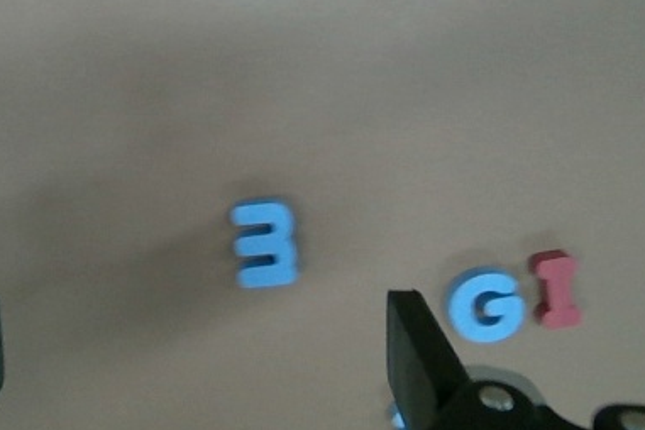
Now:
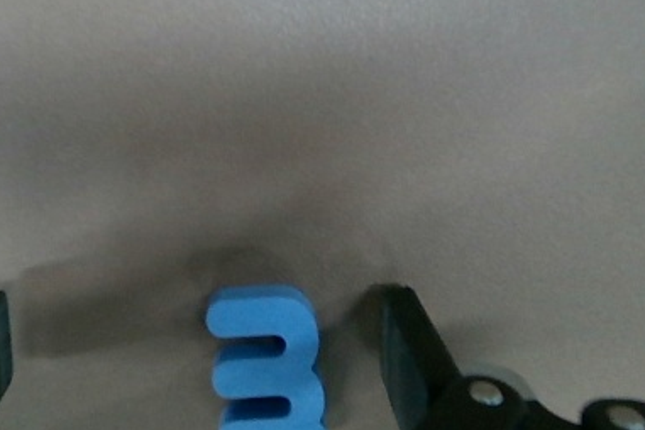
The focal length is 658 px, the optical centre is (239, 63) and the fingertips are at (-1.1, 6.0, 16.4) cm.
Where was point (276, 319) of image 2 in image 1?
[266, 215]
